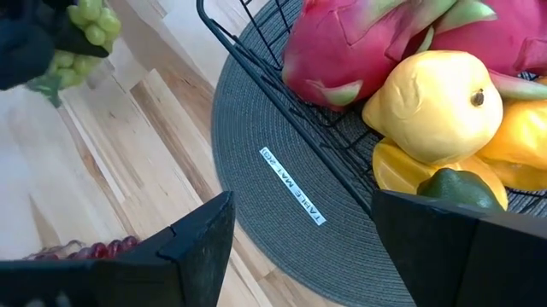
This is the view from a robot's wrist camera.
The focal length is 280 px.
[request] If you stood behind the camera looking the way it points, which hand would be on the side of the yellow fruit @ <433, 109>: right or left?
1) left
2) right
[reply] 2)
[request] Would it be wrong to deny that the pink dragon fruit @ <350, 37> is to the right of the yellow fruit @ <433, 109>, from the camera's perspective?
1) yes
2) no
[reply] 2)
